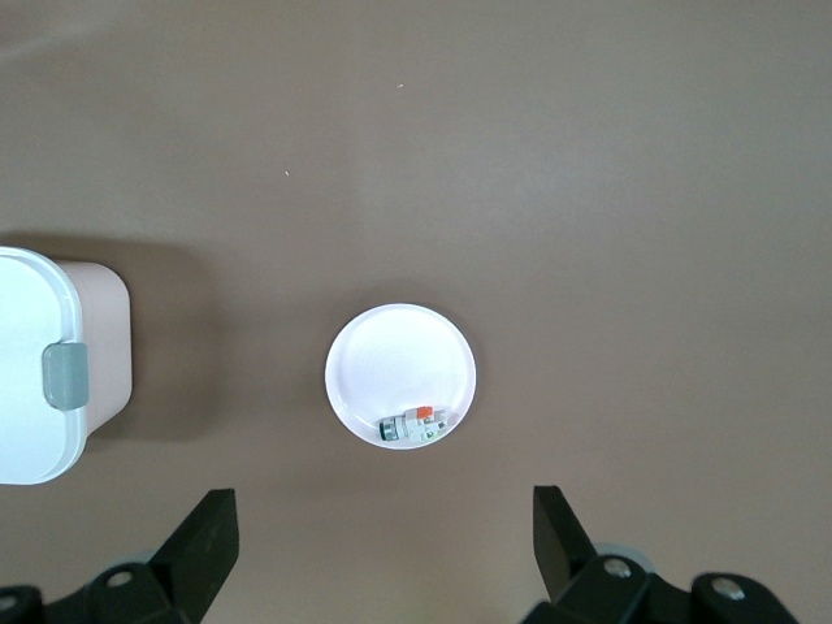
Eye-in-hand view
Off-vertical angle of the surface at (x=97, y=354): 18 degrees
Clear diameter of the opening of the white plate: 6.6 inches
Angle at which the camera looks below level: 81 degrees
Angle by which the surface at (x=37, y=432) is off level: 1 degree
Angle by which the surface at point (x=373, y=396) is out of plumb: 88 degrees
